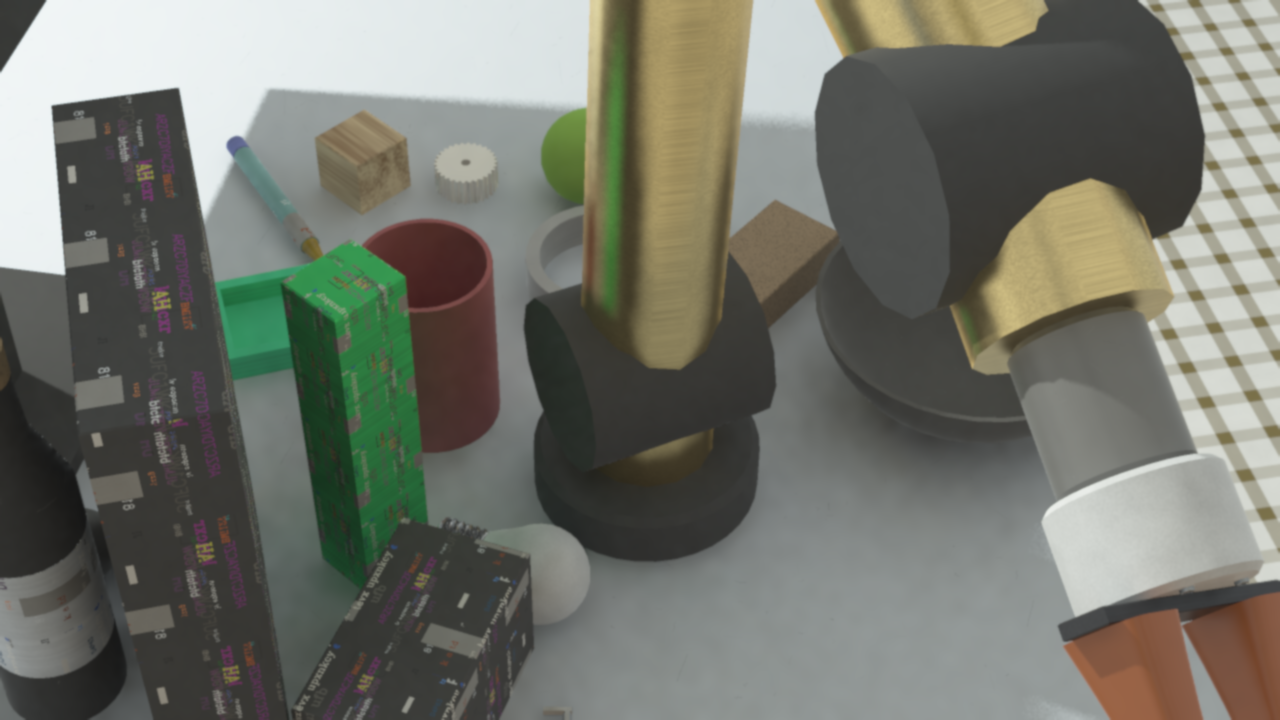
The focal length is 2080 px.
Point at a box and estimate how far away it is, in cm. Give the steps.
Position in the image: (356, 403)
Endpoints: (302, 421), (416, 404)
Size in pixels = sqrt((416 - 302)^2 + (421 - 404)^2) = 115 px
True size ≈ 5.6 cm
Depth = focal length * true size / size in pixels = 2080 * 5.6 / 115 = 101.3 cm
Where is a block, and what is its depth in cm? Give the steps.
Position in the image: (363, 161)
Endpoints: (340, 123), (386, 200)
Size in pixels = sqrt((386 - 340)^2 + (200 - 123)^2) = 90 px
True size ≈ 5.5 cm
Depth = focal length * true size / size in pixels = 2080 * 5.5 / 90 = 127.1 cm
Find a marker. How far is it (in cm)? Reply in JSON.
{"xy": [274, 197], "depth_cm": 129.0}
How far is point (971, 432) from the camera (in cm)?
110.6
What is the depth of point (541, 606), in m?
1.041
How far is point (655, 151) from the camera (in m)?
0.920
